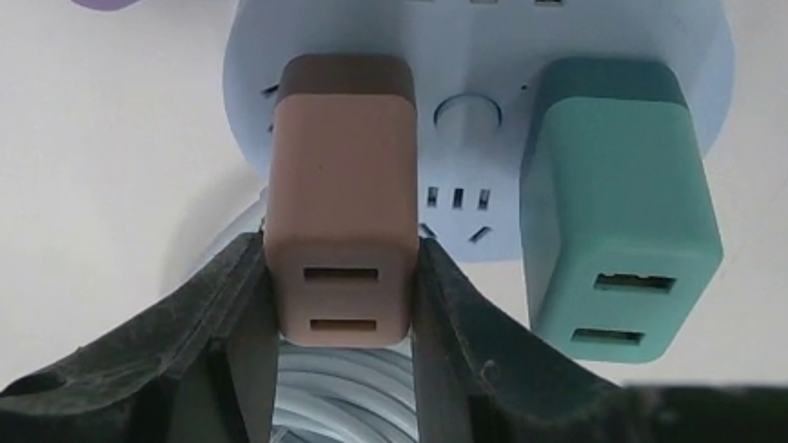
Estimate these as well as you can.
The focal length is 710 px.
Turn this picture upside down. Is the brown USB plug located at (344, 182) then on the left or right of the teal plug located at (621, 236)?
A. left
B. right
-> B
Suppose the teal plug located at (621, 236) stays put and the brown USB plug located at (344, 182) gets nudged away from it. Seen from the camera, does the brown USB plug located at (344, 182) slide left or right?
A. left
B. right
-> A
